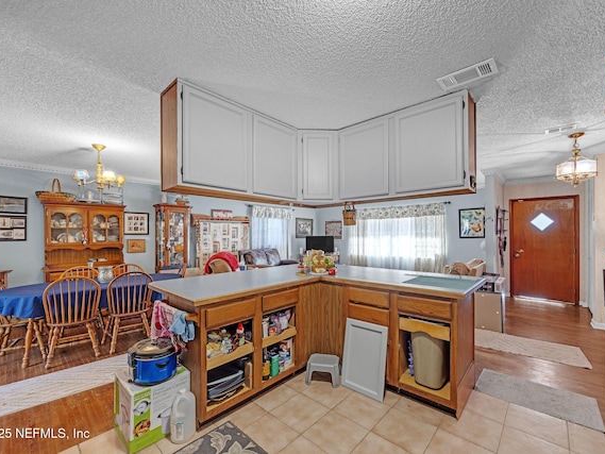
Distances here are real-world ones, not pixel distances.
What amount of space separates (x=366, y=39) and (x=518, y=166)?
4.34 metres

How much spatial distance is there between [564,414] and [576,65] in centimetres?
242

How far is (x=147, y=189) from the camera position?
221 inches

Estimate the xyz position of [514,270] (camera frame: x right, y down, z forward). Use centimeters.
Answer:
(435, 89, 543)

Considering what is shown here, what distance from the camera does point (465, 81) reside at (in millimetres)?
1973

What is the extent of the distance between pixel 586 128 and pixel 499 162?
139 cm

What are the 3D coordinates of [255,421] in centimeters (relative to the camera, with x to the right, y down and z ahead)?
(-31, 133, 188)

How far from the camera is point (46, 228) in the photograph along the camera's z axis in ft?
14.5

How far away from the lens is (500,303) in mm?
3535

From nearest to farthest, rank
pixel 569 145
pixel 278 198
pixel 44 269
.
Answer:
pixel 278 198
pixel 569 145
pixel 44 269

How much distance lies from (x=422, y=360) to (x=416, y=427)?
0.44 metres

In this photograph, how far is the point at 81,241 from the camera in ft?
15.4

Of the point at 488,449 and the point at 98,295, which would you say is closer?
the point at 488,449

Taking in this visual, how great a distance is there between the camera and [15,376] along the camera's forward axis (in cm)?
262

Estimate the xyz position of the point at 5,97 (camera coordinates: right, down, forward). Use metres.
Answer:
(-2.39, -1.05, 2.30)

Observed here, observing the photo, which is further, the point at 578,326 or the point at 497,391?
the point at 578,326

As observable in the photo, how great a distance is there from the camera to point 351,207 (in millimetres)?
2876

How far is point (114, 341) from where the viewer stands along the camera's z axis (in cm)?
313

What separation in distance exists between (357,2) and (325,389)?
2596 millimetres

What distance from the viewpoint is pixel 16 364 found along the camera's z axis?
288 centimetres

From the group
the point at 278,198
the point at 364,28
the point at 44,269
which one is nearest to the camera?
the point at 364,28

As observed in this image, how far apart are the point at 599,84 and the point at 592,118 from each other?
859 millimetres

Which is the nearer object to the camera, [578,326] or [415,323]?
[415,323]
